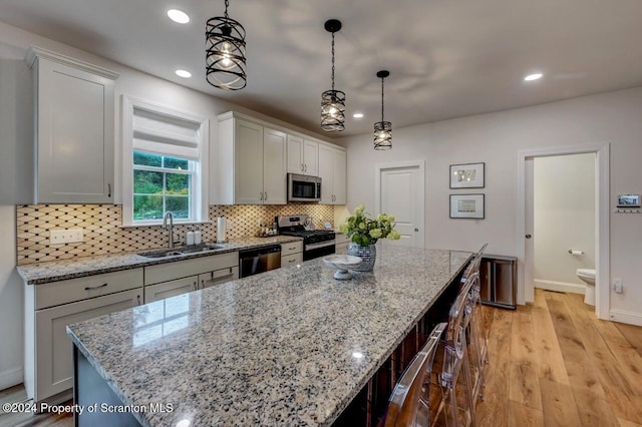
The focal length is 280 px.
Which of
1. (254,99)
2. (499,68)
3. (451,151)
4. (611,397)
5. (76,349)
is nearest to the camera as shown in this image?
(76,349)

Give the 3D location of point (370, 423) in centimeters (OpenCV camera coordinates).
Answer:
(21, 90, 120)

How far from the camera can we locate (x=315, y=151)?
4695 mm

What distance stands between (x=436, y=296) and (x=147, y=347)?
1328 millimetres

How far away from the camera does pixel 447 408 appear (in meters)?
1.95

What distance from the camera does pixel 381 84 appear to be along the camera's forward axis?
10.4ft

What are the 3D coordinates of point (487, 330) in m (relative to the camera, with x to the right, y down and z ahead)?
(1.86, 1.31, 3.15)

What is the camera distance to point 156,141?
9.96ft

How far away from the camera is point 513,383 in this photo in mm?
2205

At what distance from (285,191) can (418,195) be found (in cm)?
224

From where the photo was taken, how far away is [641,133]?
321 centimetres

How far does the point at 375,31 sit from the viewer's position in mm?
2217

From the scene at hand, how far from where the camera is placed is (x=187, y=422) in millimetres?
603

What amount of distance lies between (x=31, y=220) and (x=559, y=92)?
5.47 metres

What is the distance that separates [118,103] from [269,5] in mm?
1795

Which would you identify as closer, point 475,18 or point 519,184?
point 475,18

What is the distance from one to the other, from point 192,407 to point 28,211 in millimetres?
2554

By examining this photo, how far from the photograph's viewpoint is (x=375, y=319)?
45.8 inches

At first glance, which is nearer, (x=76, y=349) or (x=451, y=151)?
(x=76, y=349)

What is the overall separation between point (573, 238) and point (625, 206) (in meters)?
1.50

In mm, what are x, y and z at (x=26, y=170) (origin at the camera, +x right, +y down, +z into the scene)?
(-2297, -333, 2188)

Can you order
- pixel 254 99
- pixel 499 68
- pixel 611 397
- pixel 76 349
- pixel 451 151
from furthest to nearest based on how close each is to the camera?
pixel 451 151
pixel 254 99
pixel 499 68
pixel 611 397
pixel 76 349

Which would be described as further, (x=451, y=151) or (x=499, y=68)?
(x=451, y=151)
